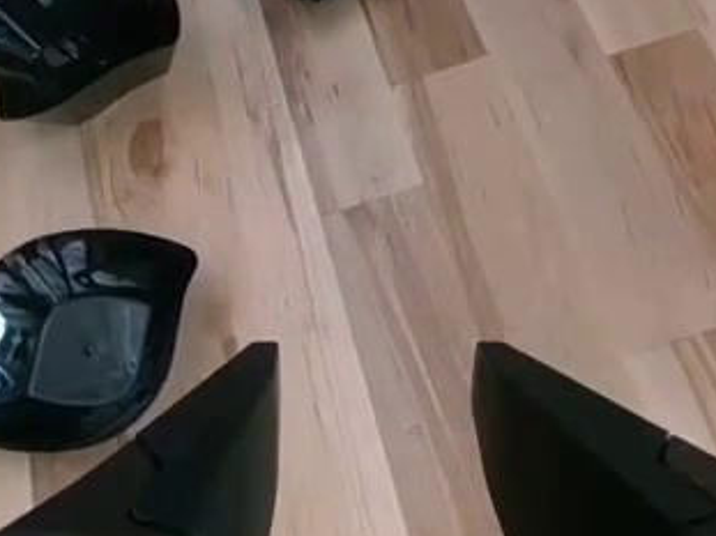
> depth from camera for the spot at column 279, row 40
About 33.7 cm
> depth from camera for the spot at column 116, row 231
About 28.2 cm
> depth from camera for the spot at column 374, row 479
About 26.1 cm
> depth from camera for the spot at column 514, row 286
About 27.9 cm
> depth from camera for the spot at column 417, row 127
About 30.9 cm
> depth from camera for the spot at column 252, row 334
About 28.6 cm
